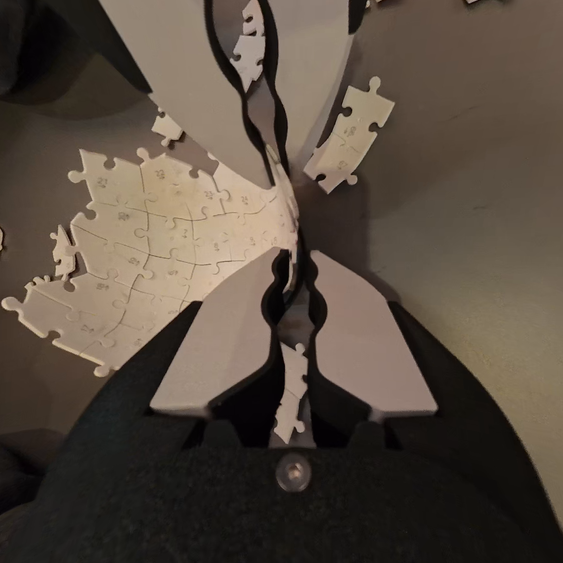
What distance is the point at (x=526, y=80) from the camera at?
approx. 12.5 cm

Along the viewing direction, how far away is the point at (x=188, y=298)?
approx. 18.1 cm

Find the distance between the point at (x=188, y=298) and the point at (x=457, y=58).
approx. 19.8 cm

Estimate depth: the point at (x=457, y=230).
approx. 13.6 cm

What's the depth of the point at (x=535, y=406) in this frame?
approx. 12.3 cm

